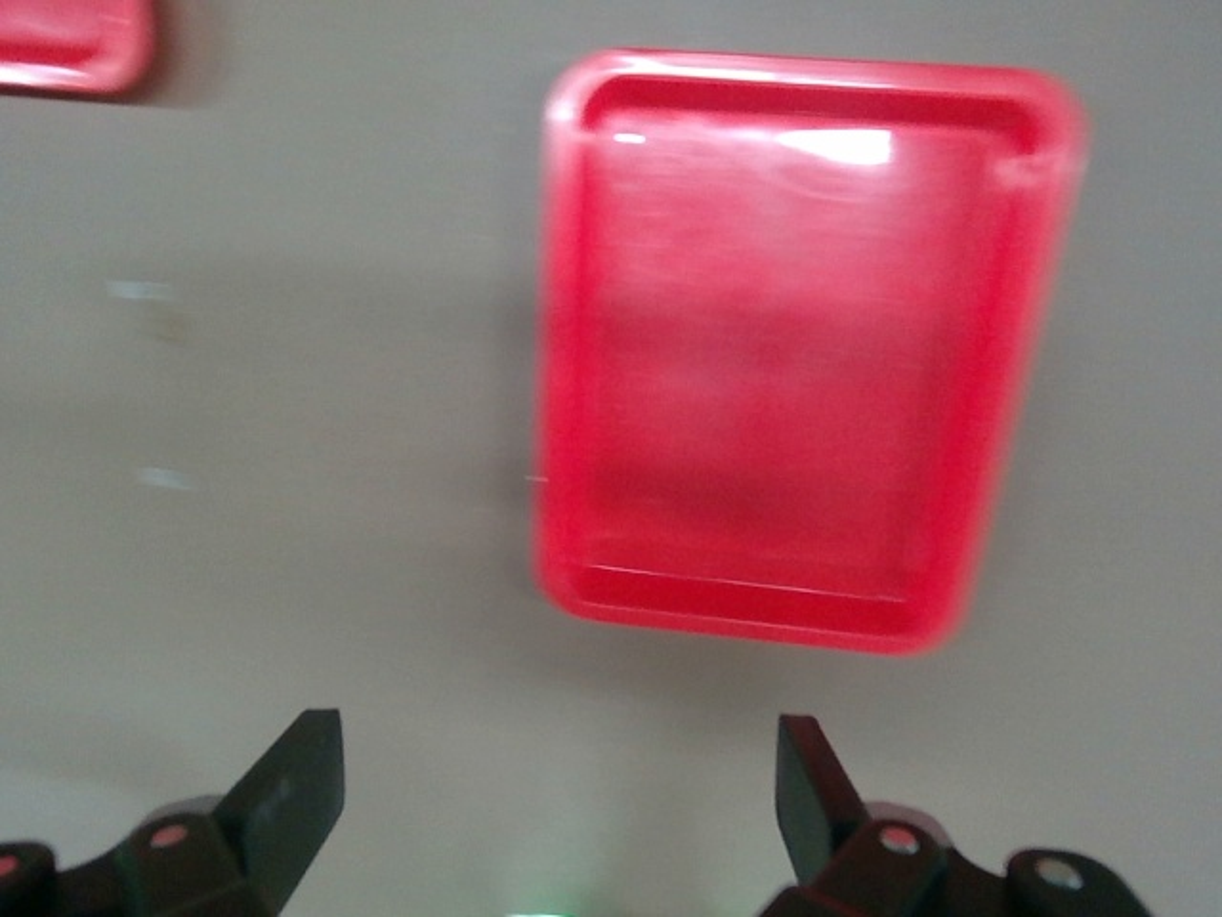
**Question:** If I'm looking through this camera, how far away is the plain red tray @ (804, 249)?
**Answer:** 41.8 centimeters or so.

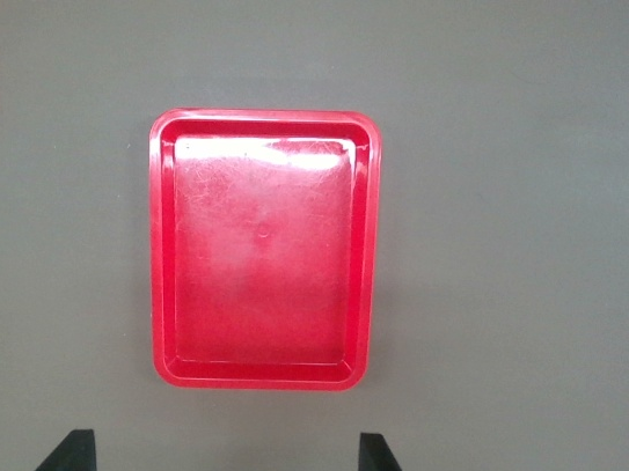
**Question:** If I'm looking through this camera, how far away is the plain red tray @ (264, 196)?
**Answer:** 54.4 centimeters or so.

